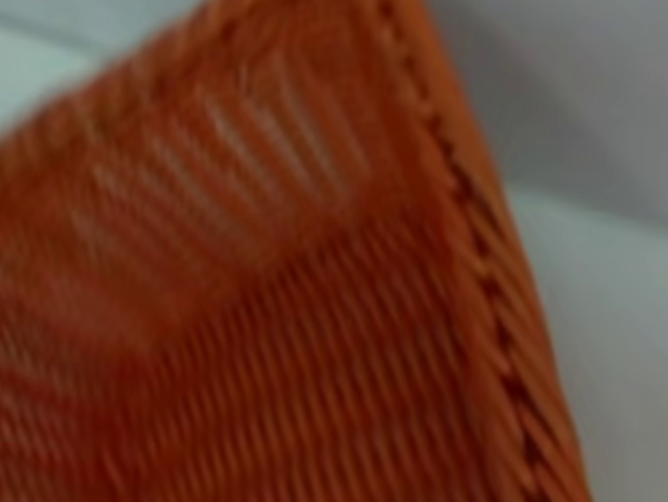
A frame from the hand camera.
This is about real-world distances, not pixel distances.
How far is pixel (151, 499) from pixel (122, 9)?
roughly 21.5 centimetres
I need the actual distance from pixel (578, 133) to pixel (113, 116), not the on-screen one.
roughly 14.9 centimetres
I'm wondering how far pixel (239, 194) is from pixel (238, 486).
roughly 9.8 centimetres
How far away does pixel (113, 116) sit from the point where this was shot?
roughly 35.6 centimetres
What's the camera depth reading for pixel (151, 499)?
roughly 37.6 centimetres
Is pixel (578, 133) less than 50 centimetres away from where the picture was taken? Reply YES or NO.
YES
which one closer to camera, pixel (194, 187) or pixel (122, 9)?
pixel (194, 187)
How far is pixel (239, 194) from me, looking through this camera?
roughly 38.3 centimetres
